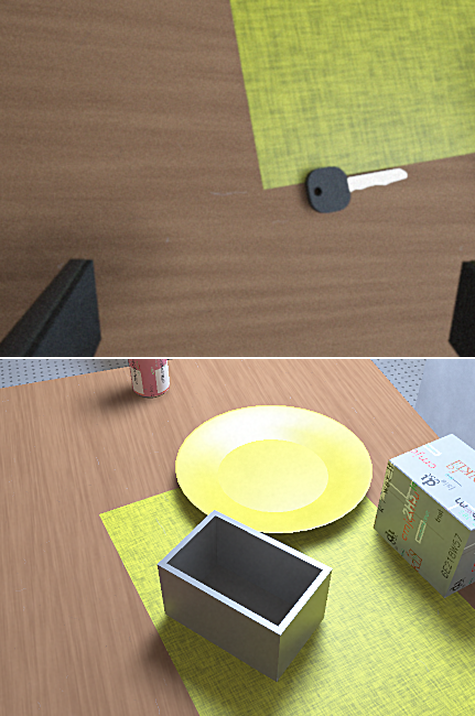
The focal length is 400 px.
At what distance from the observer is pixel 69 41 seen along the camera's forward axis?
0.490 ft

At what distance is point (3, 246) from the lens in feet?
0.454

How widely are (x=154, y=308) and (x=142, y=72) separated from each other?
9.1 cm

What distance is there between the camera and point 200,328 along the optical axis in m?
0.157

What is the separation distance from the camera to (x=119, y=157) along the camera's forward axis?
15.2cm

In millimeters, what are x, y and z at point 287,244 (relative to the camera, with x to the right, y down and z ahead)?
(21, 27, 171)

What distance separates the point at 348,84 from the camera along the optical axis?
0.186 m

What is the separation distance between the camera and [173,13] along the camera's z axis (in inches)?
6.42

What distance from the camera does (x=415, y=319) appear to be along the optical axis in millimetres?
187

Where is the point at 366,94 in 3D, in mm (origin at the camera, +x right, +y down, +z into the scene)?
(60, -39, 189)

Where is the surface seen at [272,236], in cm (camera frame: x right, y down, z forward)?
(1.4, 2.4, 16.9)

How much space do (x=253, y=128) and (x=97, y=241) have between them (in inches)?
3.00

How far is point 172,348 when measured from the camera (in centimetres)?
15.3

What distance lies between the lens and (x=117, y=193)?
0.496 feet
